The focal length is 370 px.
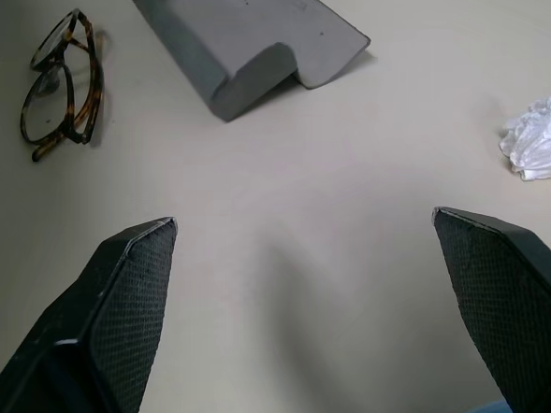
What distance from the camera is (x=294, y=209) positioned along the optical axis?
197 millimetres

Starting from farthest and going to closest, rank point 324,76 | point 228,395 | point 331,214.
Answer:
point 324,76 > point 331,214 > point 228,395

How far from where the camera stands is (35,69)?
25.6cm

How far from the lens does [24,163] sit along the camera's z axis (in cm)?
21.6

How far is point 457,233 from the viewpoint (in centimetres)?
8.9

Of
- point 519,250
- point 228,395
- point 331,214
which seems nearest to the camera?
point 519,250

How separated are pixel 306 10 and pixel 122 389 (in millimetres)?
295

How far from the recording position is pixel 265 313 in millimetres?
165

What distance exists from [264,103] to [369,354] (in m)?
0.163

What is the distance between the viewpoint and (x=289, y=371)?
5.97 inches

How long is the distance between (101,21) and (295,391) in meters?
0.311

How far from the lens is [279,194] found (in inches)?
7.96

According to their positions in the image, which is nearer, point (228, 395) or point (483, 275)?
point (483, 275)

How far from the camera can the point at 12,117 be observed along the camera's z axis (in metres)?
0.237

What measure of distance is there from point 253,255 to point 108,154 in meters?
0.111

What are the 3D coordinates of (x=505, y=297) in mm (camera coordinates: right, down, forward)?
(44, 17, 71)

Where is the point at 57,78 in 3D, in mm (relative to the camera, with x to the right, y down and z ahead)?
(-153, -90, 255)

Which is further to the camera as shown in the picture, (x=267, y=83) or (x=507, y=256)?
(x=267, y=83)

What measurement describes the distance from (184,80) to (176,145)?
0.060 meters

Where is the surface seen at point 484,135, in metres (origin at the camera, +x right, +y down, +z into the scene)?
(0.129, -0.044, 0.229)

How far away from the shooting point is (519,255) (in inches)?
2.68

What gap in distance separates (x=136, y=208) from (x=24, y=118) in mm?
112

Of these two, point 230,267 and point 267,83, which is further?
point 267,83
